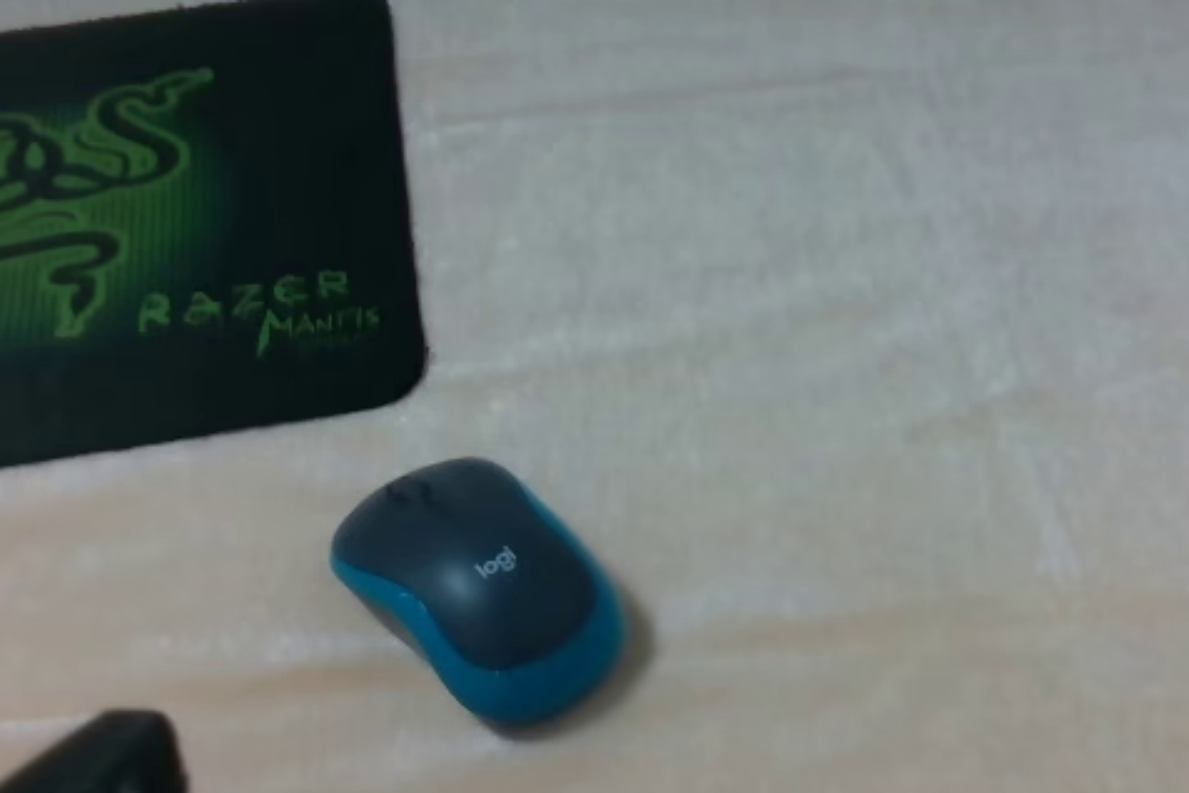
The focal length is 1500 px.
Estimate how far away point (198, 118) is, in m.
0.596
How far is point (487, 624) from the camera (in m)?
0.391
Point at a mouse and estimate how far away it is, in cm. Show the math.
Location: (454, 552)
Endpoints: (420, 654), (557, 520)
Size in the image = sqrt((557 - 420)^2 + (654 - 520)^2) = 192 px
Actual size: about 5.1 cm
Depth = focal length * actual size / size in the image = 1500 * 5.1 / 192 = 39.8 cm
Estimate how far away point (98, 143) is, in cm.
58.7
